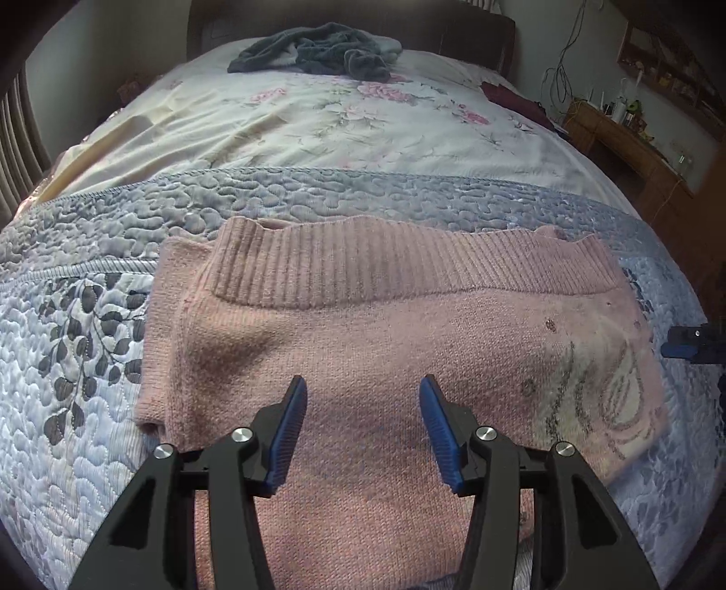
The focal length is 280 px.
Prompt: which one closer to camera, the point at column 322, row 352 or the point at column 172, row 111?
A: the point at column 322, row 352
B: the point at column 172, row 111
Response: A

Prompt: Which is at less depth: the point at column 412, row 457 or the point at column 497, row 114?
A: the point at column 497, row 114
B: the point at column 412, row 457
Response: B

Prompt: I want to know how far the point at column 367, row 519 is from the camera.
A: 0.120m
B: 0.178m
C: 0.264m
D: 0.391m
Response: A

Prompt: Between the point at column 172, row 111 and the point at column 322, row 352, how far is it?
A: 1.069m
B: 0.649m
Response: B

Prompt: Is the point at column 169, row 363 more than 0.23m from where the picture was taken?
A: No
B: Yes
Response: A

